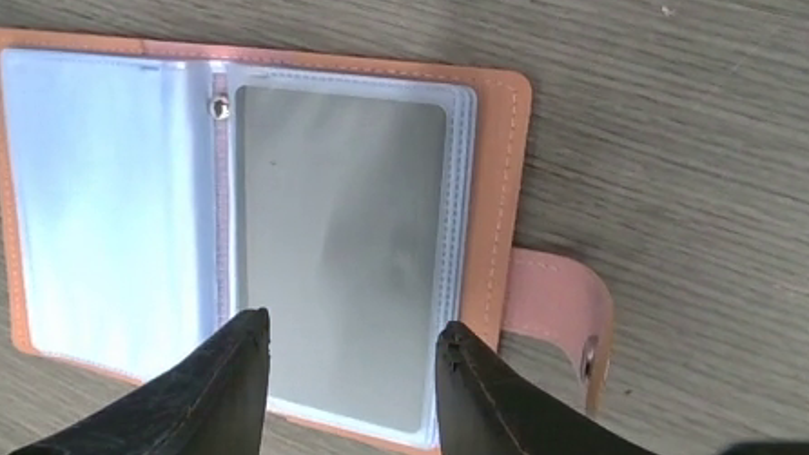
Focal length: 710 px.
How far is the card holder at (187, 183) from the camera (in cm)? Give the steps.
Physical size: about 9.9 cm
Edges: (273, 411), (306, 53)
Apparent size = sqrt((306 - 273)^2 + (411 - 53)^2) = 360 px
Depth = focal length * physical size / apparent size = 710 * 9.9 / 360 = 19.5 cm
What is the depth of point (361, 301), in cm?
18.2
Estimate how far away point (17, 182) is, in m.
0.21
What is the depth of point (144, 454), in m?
0.08
